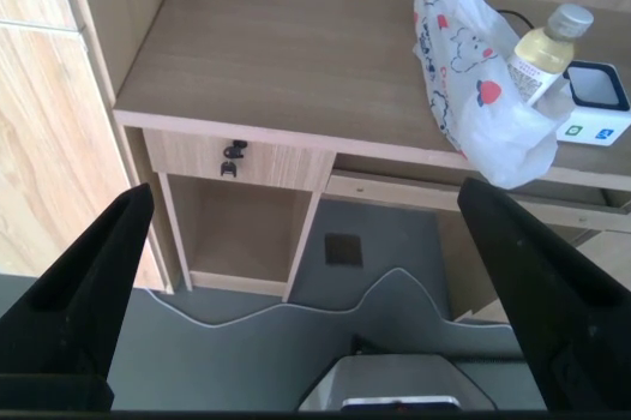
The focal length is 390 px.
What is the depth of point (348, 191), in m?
0.63
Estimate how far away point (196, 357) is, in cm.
99.2
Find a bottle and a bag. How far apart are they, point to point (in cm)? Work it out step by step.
Bottle: at (540, 59), depth: about 44.4 cm
Bag: at (500, 132), depth: about 43.3 cm
Offset in the image plane: about 10.3 cm
Depth offset = 44.4 - 43.3 = 1.1 cm
Distance = sqrt(offset in the image plane^2 + depth offset^2) = sqrt(10.3^2 + 1.1^2) = 10.4 cm
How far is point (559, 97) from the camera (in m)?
0.50
